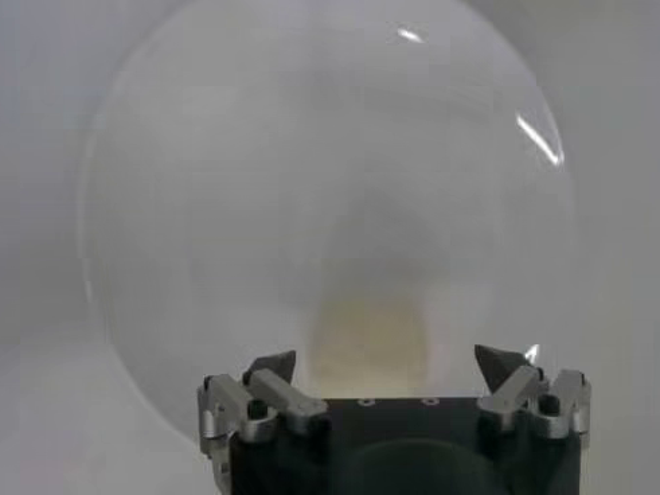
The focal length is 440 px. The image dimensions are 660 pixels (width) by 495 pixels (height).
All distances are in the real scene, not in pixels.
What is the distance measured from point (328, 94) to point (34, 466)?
271 millimetres

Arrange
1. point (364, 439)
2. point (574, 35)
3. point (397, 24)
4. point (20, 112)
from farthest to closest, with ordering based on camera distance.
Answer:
point (574, 35) → point (397, 24) → point (20, 112) → point (364, 439)

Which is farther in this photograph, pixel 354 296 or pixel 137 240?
pixel 354 296

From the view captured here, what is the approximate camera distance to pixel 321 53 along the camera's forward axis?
0.903 ft

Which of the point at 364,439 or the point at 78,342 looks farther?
the point at 78,342

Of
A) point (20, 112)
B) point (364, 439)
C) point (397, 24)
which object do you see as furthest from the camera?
point (397, 24)

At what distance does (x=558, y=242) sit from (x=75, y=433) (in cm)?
33.4

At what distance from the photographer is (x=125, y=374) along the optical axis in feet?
0.85

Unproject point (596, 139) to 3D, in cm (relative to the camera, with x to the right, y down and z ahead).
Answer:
(21.3, -8.7, 33.8)

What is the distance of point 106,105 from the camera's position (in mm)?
244

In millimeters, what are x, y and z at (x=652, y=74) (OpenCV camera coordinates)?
(270, -145, 348)

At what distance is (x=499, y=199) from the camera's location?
1.005 feet

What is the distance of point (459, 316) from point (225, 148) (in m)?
0.19

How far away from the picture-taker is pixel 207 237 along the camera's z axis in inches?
10.51

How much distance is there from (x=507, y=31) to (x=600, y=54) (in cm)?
8.7

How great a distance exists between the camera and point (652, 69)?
348mm

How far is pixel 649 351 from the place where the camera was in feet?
1.19

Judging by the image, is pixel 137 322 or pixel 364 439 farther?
pixel 137 322

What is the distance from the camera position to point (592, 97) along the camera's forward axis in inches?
13.18

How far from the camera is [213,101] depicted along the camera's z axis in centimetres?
26.2

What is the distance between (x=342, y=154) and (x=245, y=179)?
63 mm

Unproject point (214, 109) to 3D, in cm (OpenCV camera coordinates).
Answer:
(-6.6, -7.9, 26.3)

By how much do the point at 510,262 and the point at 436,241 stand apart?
6.0cm
